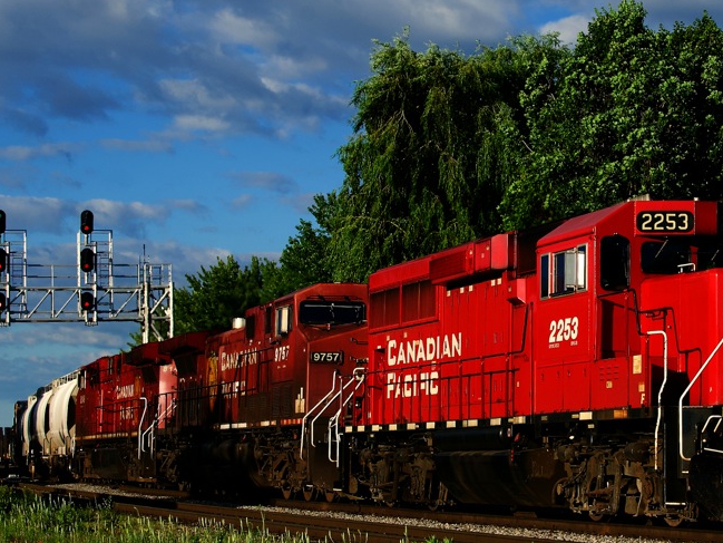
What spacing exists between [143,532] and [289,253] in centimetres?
6000

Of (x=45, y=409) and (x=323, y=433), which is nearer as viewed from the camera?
(x=323, y=433)

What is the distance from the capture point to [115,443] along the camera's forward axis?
136 ft

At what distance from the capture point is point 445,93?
4535 centimetres

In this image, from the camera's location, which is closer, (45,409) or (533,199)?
(533,199)

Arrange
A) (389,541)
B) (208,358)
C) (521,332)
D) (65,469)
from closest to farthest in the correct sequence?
(389,541)
(521,332)
(208,358)
(65,469)

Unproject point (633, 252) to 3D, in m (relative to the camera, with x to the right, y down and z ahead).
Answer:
(3.51, -0.24, 17.57)

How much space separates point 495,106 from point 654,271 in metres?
28.7

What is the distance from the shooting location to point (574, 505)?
60.7 feet

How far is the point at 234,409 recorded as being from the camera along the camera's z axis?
30.9 meters

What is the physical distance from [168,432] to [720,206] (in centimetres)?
2171

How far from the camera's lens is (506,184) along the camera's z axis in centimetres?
4401

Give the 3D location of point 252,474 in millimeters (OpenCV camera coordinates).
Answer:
(-2335, 4346, 29671)

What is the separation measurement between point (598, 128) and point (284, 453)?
13.8m

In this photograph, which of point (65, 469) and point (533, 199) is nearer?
point (533, 199)

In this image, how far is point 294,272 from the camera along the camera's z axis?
7624cm

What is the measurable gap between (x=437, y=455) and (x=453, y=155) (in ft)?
78.7

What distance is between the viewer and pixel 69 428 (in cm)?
4938

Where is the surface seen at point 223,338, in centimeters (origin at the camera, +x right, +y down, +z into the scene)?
(-329, 159, 3287)

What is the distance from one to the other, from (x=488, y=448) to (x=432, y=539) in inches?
319

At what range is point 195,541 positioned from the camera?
16.1 meters

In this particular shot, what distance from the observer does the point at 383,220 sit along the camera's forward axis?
45.1 meters

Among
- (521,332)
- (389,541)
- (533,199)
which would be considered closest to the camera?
(389,541)
